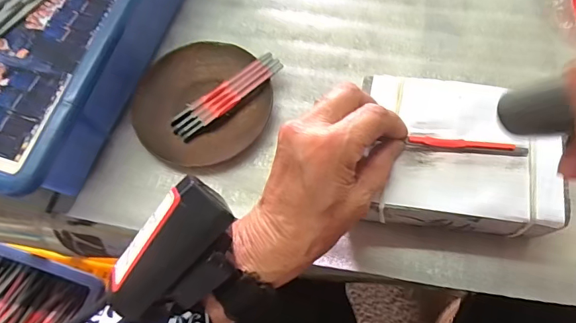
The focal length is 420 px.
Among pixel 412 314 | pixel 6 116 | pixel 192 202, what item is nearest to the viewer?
pixel 192 202

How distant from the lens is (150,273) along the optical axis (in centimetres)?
22.2

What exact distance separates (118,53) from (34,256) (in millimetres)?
371

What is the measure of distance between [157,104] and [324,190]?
0.205 m

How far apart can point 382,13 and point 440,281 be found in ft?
0.810

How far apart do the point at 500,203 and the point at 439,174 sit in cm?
4.3

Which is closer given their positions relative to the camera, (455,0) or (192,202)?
(192,202)

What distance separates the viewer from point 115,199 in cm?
36.1

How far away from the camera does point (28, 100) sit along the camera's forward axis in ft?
1.323

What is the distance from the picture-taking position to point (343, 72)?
376 millimetres

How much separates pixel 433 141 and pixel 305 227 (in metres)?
0.107

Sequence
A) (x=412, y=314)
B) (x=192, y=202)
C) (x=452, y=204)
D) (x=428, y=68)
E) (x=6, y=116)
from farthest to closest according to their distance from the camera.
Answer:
1. (x=412, y=314)
2. (x=6, y=116)
3. (x=428, y=68)
4. (x=452, y=204)
5. (x=192, y=202)

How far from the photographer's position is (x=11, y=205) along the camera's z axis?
14.32 inches

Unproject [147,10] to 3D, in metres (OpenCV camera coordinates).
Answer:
(-0.116, -0.128, 0.360)

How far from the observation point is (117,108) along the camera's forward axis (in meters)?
0.374

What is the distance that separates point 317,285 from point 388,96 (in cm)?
22.0

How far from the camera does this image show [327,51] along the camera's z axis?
0.383 metres

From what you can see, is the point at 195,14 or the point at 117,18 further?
the point at 195,14

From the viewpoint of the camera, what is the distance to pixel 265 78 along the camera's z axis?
0.363 m

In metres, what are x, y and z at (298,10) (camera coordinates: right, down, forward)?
(0.011, -0.148, 0.400)

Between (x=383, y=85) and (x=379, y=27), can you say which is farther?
(x=379, y=27)

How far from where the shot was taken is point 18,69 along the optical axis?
41.8 cm

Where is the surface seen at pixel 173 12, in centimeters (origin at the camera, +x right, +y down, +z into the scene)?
(-10.6, -14.3, 40.5)
